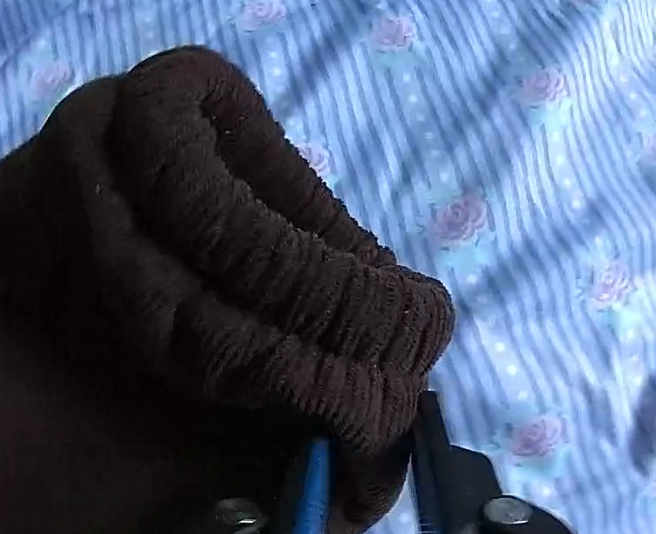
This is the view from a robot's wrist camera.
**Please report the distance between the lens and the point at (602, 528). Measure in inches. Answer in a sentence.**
The depth is 6.6 inches.

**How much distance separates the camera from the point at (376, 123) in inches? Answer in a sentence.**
Its depth is about 8.1 inches.

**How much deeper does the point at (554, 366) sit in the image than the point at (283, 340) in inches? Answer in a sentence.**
My estimate is 3.3 inches.

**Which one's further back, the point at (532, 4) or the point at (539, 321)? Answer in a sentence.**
The point at (532, 4) is the more distant one.

